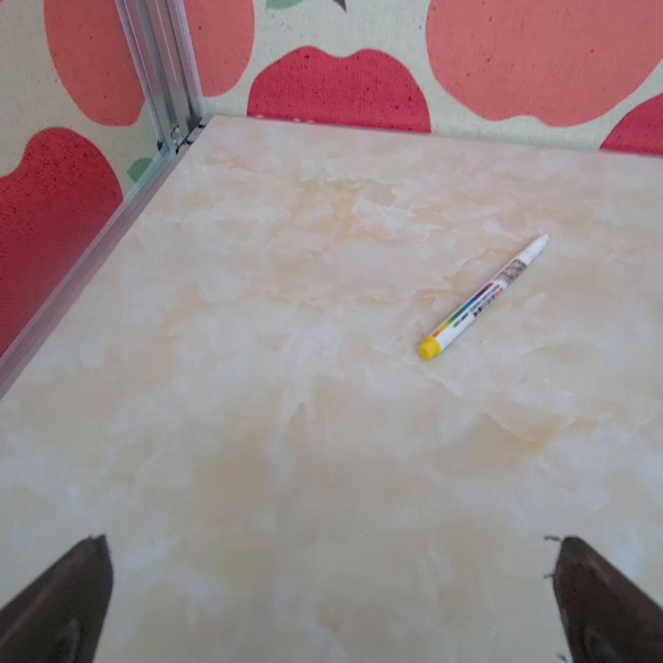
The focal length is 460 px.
The white rainbow-striped pen at (501, 281), left of the hand or right of it?
=> right
how far till the fingertips are even with the white rainbow-striped pen at (501, 281)
=> 7.5 inches
